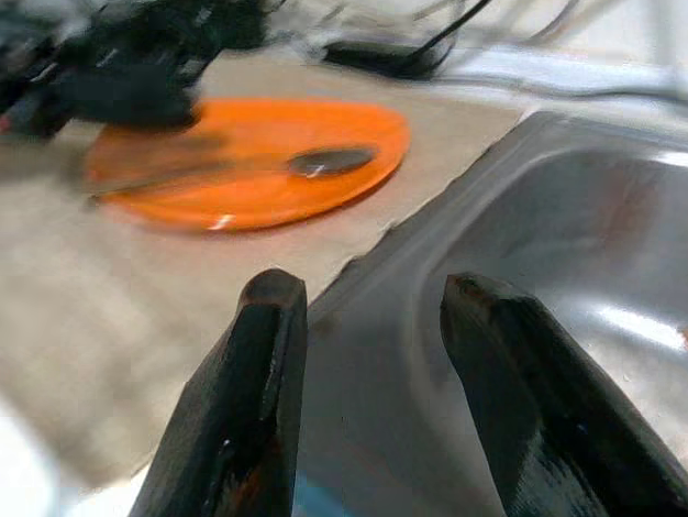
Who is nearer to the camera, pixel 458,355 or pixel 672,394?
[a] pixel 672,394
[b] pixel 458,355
b
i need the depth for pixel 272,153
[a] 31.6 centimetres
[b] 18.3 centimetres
a
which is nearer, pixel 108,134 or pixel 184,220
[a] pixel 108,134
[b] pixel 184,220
b
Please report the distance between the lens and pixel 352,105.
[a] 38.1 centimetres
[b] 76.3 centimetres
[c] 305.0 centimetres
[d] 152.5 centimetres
a
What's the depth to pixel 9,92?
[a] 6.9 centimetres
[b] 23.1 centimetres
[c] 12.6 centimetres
b
